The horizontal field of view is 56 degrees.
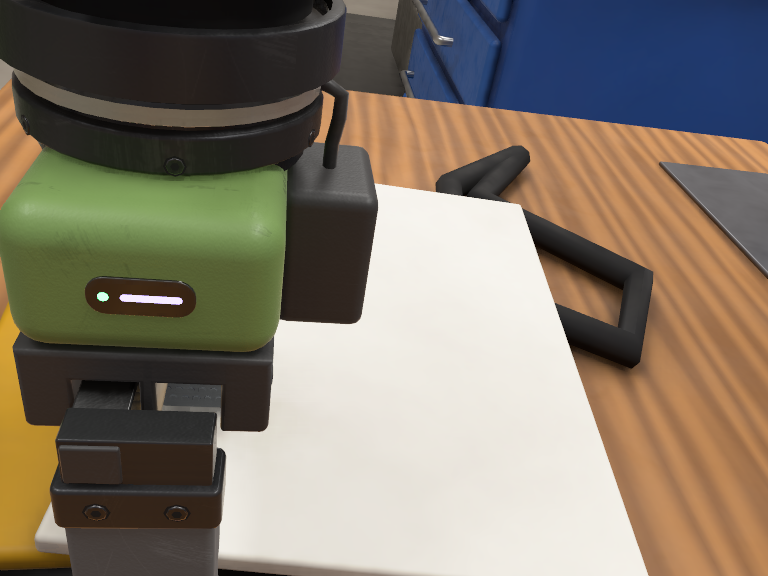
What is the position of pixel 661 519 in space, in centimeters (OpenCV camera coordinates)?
(13.4, 11.2, 34.7)

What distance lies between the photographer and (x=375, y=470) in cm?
26.1

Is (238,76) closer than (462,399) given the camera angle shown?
Yes

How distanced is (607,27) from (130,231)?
1.301m

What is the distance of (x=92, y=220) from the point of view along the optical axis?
0.122 metres

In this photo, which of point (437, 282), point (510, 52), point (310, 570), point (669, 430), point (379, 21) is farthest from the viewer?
point (379, 21)

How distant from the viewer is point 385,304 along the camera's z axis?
34.9cm

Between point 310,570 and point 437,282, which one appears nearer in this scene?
point 310,570

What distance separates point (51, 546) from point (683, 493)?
29.3cm

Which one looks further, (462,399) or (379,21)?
(379,21)

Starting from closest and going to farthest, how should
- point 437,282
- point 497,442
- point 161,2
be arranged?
point 161,2, point 497,442, point 437,282

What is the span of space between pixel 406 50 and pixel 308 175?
2.985 metres

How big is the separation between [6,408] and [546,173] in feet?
1.734

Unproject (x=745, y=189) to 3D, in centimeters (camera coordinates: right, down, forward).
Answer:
(36.0, -9.8, 71.3)

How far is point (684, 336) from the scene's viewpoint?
19.06 inches

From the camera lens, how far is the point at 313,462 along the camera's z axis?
260 mm

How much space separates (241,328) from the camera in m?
0.135

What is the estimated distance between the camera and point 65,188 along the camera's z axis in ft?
0.412

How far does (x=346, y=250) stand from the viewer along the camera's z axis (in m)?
0.165

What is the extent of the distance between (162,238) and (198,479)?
0.048m

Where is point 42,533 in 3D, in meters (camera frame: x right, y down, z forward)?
(-0.105, 0.075, 0.220)

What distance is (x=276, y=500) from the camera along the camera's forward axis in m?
0.243

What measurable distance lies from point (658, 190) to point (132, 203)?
25.46 inches
